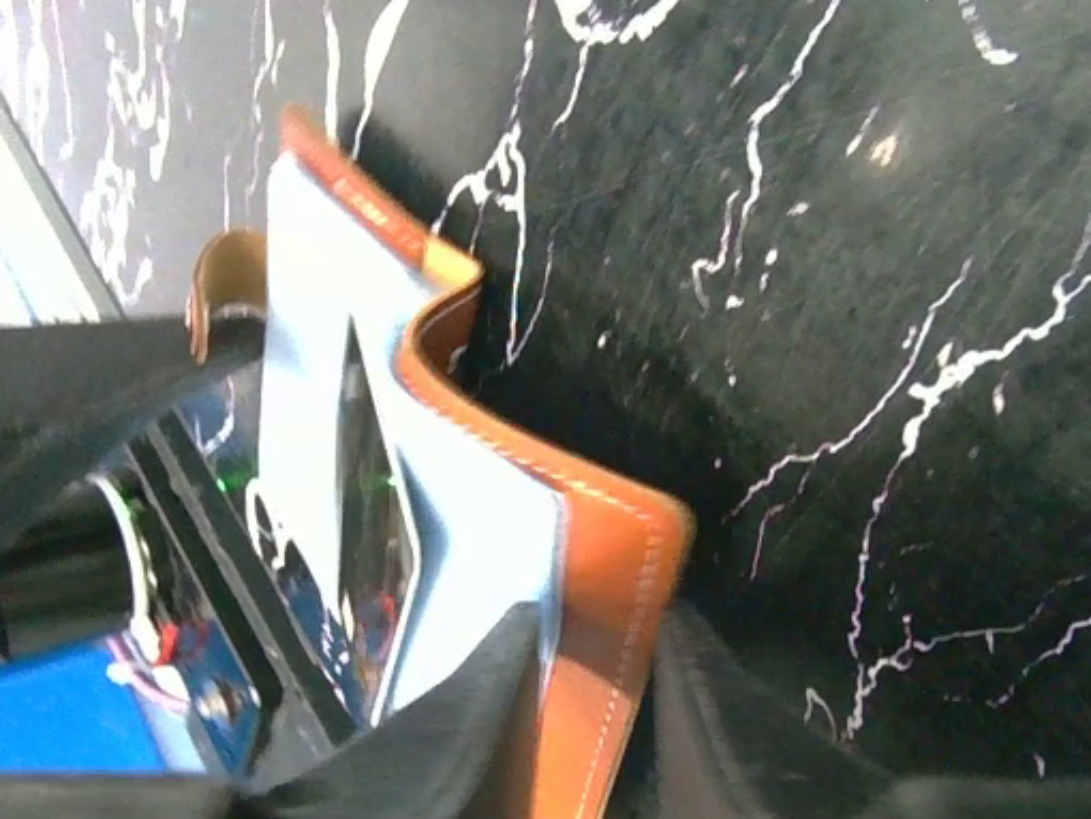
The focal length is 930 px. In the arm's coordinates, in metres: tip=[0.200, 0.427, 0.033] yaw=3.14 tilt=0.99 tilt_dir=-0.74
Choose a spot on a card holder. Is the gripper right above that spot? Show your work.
Card holder: at (627, 544)
Spot straight below the gripper: (597, 619)
Gap right in the picture ≈ 0.012 m
Gap up in the picture ≈ 0.017 m
Picture right, in the arm's axes = (cos(yaw), sin(yaw)) = (cos(3.14), sin(3.14)) = (-1.000, 0.002)
Picture up, in the arm's axes = (-sin(yaw), cos(yaw)) = (-0.002, -1.000)
Move = gap right × picture right + gap up × picture up = 0.012 × (-1.000, 0.002) + 0.017 × (-0.002, -1.000) = (-0.012, -0.017) m
Target = tip + move = (0.200, 0.427) + (-0.012, -0.017) = (0.188, 0.410) m
Length of the move = √((-0.012)² + (-0.017)²) = 0.021 m
Lined up (within 0.02 m)? 0.021 ≥ 0.02, so no
